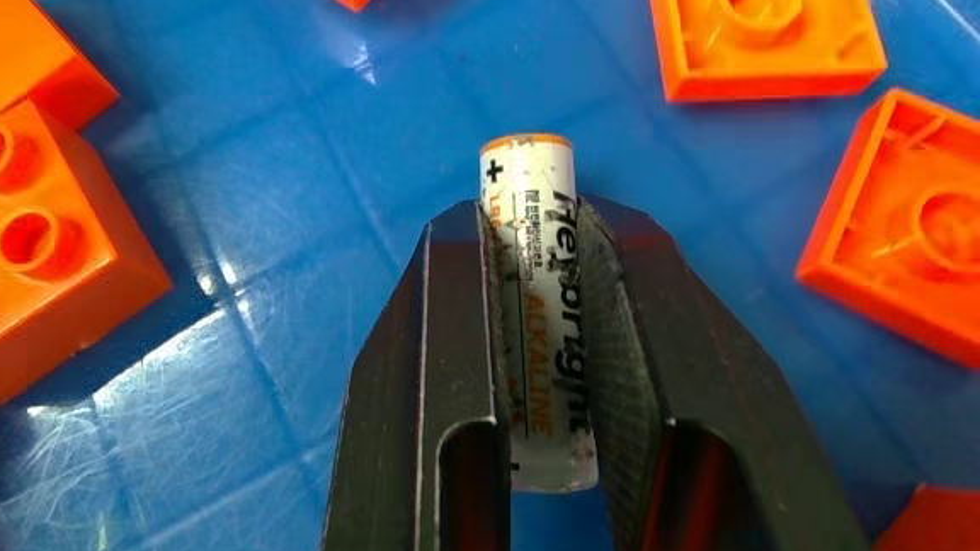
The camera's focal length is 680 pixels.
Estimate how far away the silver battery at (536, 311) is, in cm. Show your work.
True size ≈ 4.8 cm
Edge pixels: (523, 134), (551, 492)
Size in the image = √((551 - 523)² + (492 - 134)²) = 359 px
Depth = focal length · true size / size in the image = 680 · 4.8 / 359 = 9.1 cm
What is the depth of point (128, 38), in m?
0.127
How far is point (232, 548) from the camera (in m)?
0.094
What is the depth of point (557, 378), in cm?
8.6
